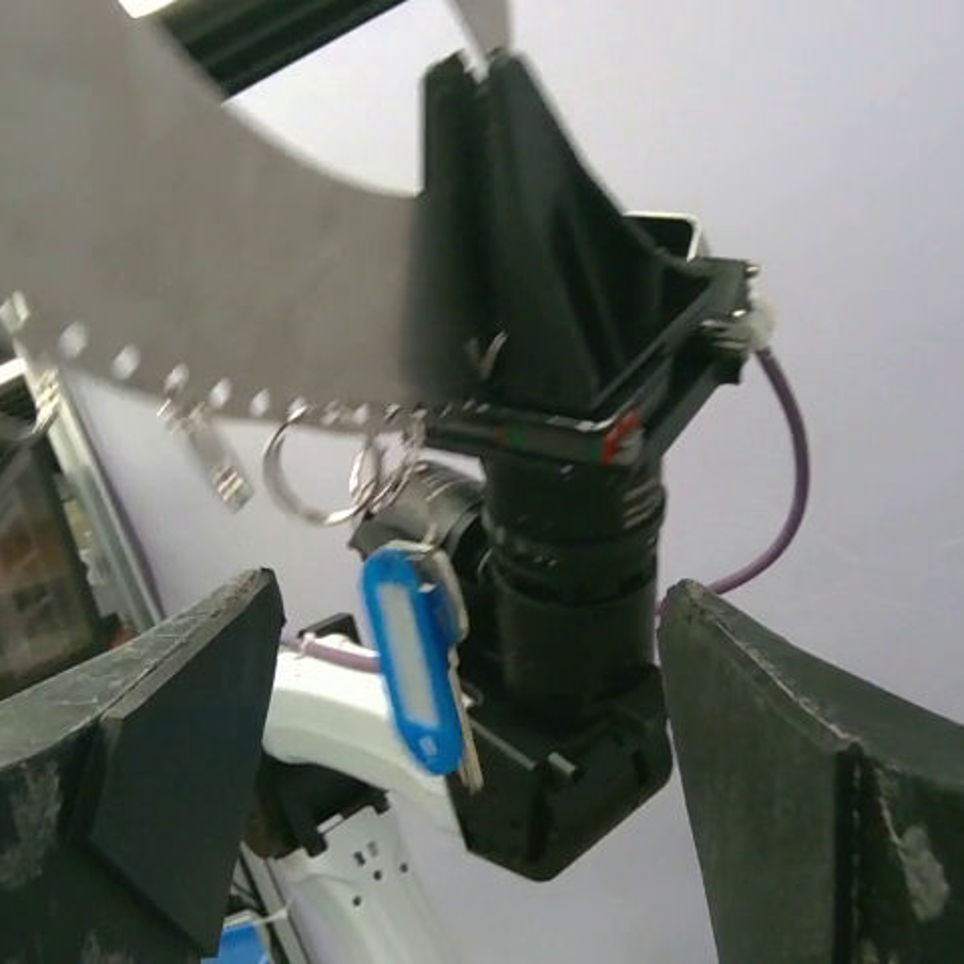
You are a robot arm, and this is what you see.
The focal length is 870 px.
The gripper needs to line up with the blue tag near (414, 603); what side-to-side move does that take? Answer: 1.0 centimetres to the left
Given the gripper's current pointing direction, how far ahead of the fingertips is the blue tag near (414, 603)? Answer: 0.9 centimetres
